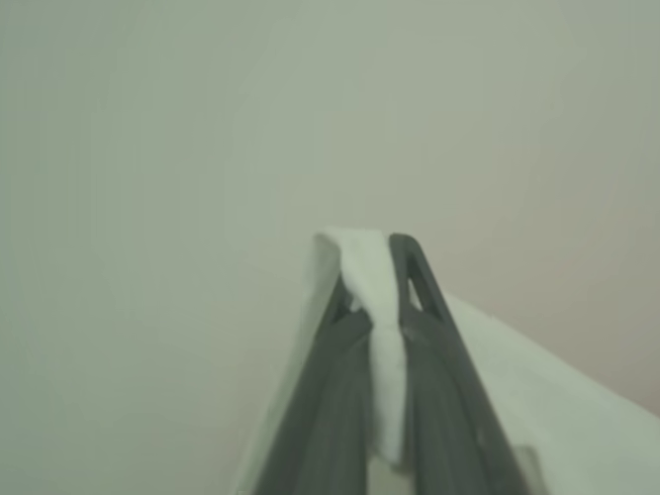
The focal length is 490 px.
3D dist the point at (186, 429) to the point at (6, 302): 10 centimetres
the point at (77, 56) depth (from camera): 22 centimetres
the point at (186, 429) depth estimate: 24 centimetres
camera-to-point at (6, 302) distance: 22 centimetres
